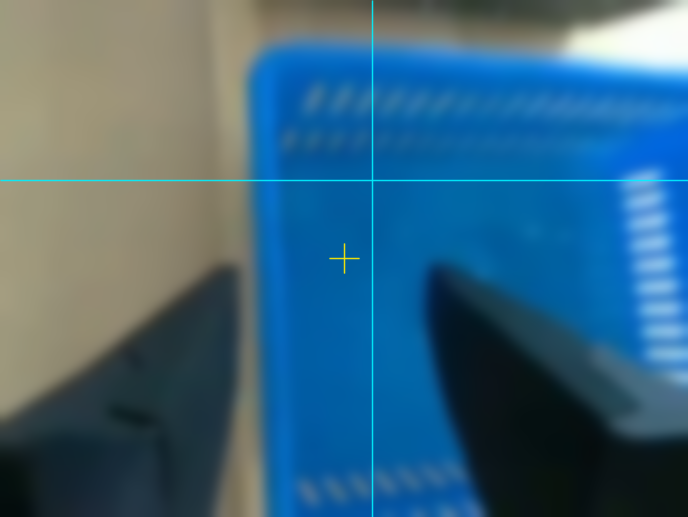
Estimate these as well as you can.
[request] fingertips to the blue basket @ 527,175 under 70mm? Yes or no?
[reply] no
